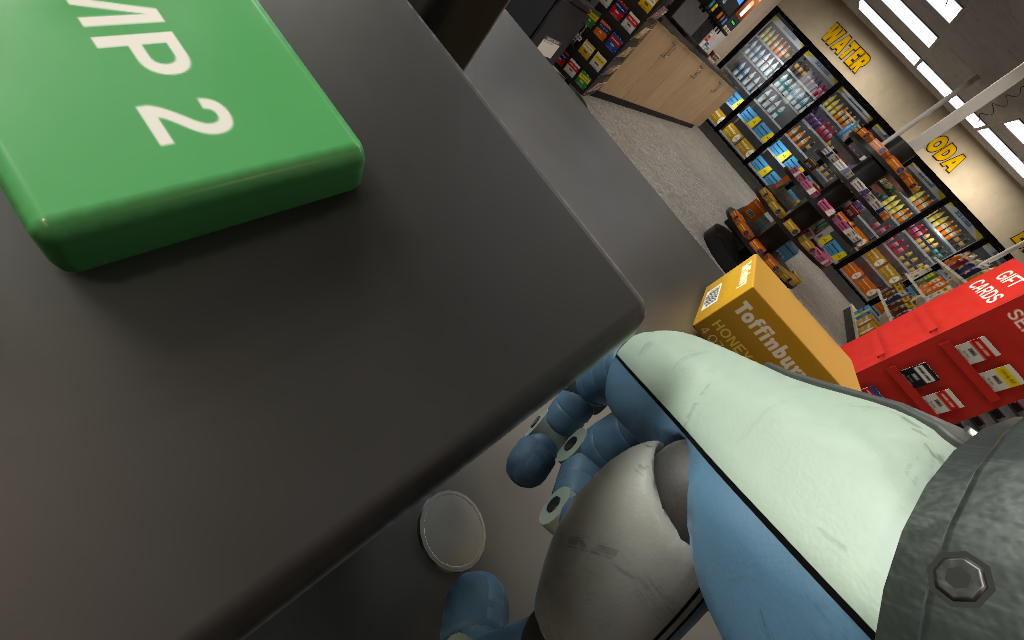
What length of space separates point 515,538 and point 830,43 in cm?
1016.5

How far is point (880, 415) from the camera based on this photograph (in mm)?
58

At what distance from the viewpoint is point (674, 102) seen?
6.29 metres

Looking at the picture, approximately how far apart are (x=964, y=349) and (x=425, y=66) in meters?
2.75

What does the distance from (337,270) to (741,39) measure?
10356 mm

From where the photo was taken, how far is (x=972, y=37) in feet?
15.62

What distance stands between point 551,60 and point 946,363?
3.03 m

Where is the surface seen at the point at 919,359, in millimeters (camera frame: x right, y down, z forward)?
(1824, 177, 2122)

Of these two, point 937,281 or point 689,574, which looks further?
point 937,281

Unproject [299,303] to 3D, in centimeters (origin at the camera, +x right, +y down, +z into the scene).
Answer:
(-2.6, -0.2, 5.9)

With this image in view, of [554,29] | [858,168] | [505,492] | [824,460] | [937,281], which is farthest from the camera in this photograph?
[937,281]

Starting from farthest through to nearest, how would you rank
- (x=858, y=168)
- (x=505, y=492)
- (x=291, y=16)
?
(x=858, y=168) > (x=505, y=492) > (x=291, y=16)

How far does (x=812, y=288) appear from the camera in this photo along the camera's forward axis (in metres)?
6.69

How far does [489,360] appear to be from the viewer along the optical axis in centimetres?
6.6

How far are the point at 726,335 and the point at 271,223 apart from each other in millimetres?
370

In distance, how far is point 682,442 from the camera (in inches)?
3.02

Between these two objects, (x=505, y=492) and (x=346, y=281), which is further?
(x=505, y=492)

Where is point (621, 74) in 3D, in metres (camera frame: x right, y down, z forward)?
(1.060, -2.377, 4.589)

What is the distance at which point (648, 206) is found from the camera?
1.639 ft

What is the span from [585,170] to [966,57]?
741.8cm

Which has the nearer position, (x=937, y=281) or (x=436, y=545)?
(x=436, y=545)

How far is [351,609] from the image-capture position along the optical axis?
0.12 metres

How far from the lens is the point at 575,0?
10.252 feet
